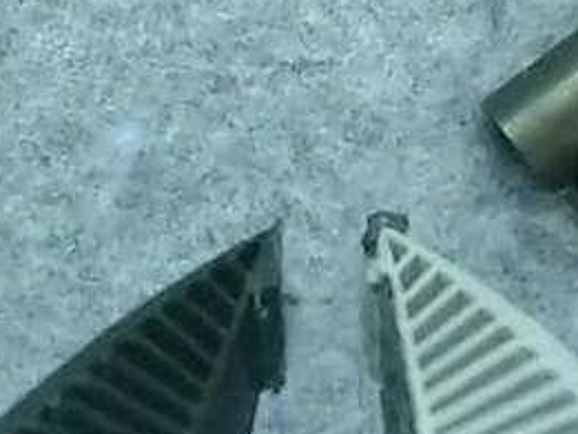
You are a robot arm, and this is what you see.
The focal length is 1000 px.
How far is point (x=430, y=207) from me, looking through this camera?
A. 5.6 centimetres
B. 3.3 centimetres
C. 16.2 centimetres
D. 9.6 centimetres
C.
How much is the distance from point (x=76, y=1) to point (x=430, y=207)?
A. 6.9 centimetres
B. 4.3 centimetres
A.
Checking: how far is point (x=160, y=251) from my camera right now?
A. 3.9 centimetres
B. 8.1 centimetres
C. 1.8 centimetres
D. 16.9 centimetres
D.
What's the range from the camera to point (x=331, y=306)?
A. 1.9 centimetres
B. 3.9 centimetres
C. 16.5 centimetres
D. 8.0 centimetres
C.
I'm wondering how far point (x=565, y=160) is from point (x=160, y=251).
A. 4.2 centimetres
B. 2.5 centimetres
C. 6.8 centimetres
C.
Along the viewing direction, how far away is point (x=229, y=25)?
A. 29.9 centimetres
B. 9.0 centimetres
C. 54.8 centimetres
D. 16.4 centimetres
D.
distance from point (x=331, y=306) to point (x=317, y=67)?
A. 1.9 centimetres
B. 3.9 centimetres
B.
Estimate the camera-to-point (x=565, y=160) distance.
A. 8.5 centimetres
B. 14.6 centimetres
B.
